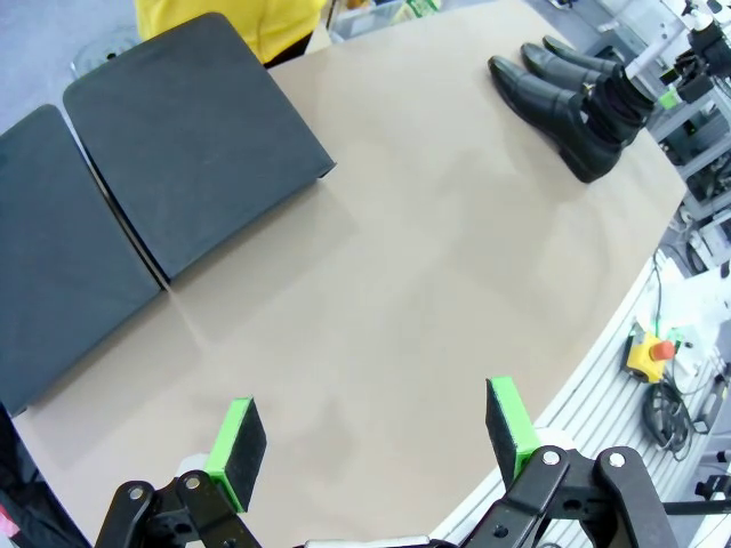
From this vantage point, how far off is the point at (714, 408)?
approx. 69.9 centimeters
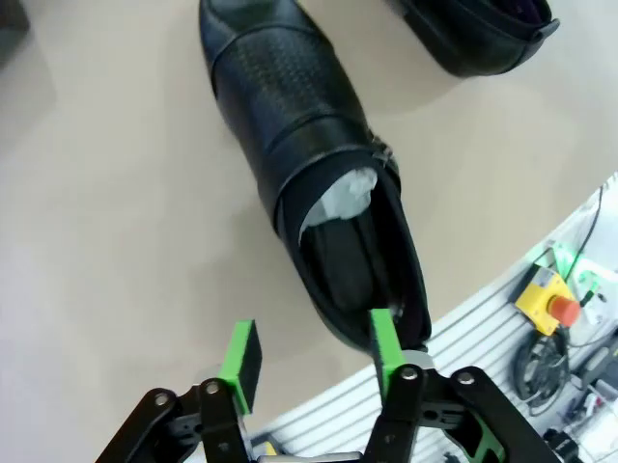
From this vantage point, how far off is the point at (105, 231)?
approx. 23.4 centimeters
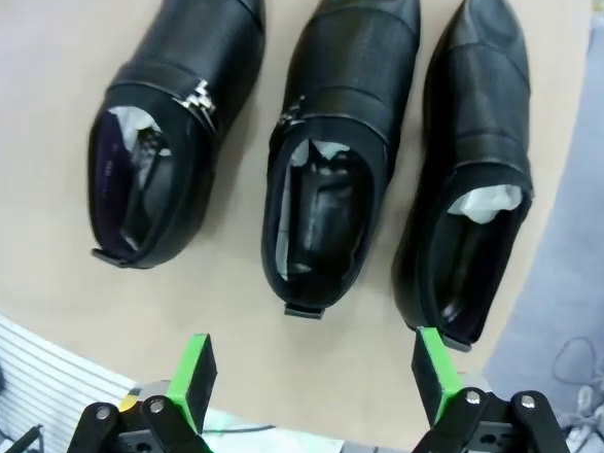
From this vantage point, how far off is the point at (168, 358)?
approx. 34.8 centimeters
